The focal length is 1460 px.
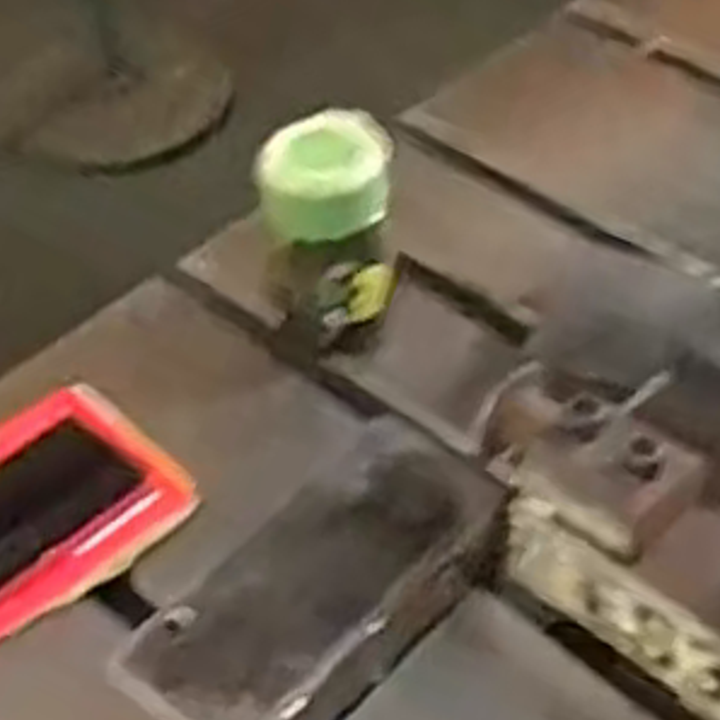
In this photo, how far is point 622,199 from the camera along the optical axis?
1014 millimetres

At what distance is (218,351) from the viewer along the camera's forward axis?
839mm

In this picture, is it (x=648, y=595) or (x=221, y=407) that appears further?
(x=221, y=407)

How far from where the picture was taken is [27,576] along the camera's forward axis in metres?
0.752

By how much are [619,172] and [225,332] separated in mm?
340

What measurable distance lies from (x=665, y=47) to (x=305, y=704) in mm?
680

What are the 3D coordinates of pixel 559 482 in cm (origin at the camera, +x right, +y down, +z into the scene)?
(7.9, 4.8, 57.5)

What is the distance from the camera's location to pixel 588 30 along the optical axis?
109.6 centimetres

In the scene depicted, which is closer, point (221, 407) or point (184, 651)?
point (184, 651)

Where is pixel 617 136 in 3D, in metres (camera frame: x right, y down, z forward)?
(0.183, -0.157, 1.053)

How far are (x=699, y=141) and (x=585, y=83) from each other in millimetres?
94

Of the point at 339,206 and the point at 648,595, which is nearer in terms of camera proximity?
the point at 648,595

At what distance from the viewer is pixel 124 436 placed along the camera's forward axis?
789 millimetres

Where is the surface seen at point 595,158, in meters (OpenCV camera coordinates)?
(0.166, -0.140, 1.040)

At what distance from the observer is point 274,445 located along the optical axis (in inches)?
32.80

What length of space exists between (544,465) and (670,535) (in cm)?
6.1

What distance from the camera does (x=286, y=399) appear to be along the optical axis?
0.837 metres

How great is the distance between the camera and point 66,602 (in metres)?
0.747

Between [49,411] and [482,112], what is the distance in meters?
0.408

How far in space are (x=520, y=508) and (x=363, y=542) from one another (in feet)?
0.228

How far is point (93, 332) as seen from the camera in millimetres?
883
